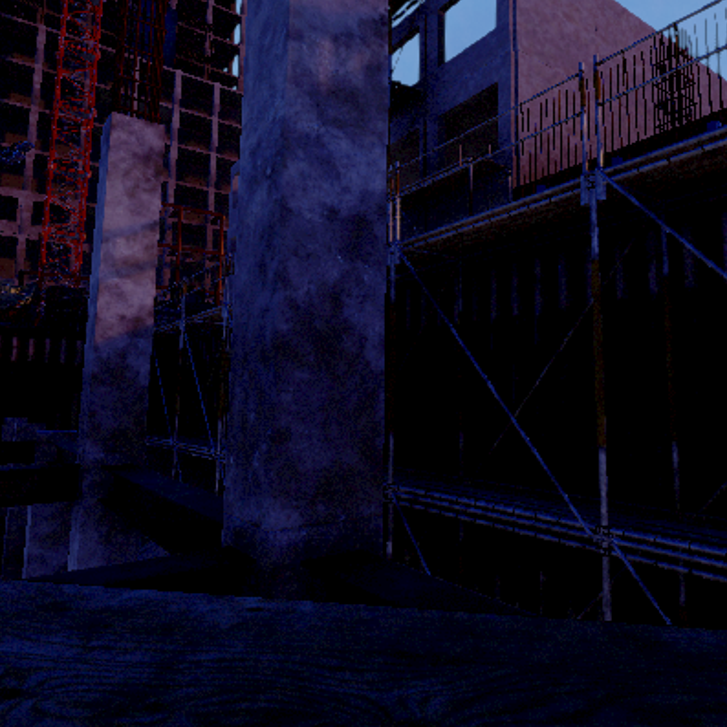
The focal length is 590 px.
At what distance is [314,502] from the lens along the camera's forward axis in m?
2.89

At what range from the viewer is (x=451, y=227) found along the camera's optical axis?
8437 millimetres

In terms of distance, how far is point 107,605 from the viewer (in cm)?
225

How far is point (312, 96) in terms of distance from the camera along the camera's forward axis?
296cm

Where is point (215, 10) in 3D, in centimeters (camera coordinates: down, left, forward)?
(-4253, 1740, 7008)

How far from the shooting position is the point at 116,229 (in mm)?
7248

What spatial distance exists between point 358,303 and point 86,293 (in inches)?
985

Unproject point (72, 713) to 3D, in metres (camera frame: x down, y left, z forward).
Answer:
(0.79, 0.65, 1.51)

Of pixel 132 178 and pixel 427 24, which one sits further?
pixel 427 24

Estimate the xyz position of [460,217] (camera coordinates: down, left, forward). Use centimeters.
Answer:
(-474, -317, 1824)

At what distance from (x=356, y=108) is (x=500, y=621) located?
2.55 m

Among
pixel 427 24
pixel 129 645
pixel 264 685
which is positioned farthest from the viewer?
pixel 427 24

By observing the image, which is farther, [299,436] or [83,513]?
[83,513]

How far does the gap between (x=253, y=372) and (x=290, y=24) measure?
1764 millimetres

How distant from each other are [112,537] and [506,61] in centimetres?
1622

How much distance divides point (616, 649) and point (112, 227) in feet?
23.2

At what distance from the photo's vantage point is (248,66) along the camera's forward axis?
11.0 feet

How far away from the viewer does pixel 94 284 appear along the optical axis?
738 centimetres

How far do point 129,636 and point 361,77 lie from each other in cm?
275

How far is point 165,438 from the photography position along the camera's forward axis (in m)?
22.5

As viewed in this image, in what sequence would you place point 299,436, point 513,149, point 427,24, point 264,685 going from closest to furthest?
point 264,685
point 299,436
point 513,149
point 427,24

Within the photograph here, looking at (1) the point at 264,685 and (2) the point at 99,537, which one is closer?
(1) the point at 264,685

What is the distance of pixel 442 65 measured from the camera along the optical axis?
19.3 m
